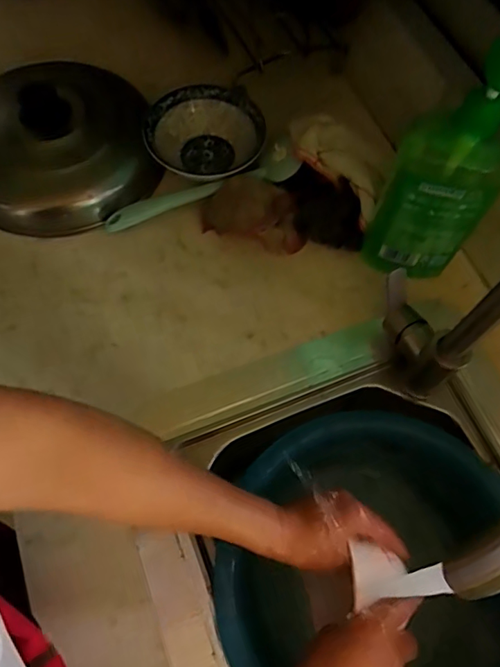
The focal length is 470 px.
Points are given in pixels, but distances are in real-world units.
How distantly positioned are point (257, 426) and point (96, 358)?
19.0cm

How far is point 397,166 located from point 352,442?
0.29 m

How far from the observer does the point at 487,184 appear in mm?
428

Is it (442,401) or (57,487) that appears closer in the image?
(57,487)

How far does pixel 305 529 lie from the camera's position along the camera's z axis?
389mm

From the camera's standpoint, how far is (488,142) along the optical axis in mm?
445

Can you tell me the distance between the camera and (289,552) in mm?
387

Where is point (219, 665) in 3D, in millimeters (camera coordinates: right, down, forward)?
(-26, 289, 402)

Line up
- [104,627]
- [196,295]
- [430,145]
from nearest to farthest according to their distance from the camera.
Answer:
[104,627]
[430,145]
[196,295]

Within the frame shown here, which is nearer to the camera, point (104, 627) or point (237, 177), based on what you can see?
point (104, 627)

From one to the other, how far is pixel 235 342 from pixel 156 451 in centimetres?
20.9

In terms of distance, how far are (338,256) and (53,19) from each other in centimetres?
64.9

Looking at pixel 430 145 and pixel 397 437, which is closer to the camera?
pixel 430 145

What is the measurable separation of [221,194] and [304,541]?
1.298ft

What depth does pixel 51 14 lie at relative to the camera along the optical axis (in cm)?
79.2

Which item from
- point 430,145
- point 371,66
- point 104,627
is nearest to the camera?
point 104,627

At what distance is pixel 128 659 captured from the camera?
15.85 inches

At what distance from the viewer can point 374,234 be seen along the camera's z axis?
54.1 centimetres

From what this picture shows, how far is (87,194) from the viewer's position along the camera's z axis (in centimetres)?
56.6

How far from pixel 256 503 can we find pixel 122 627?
0.557 feet

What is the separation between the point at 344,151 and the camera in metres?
0.55

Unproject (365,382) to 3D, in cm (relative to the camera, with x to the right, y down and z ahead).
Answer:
(13.0, 5.5, 52.4)

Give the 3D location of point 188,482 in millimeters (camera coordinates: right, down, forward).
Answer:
(-46, 110, 347)
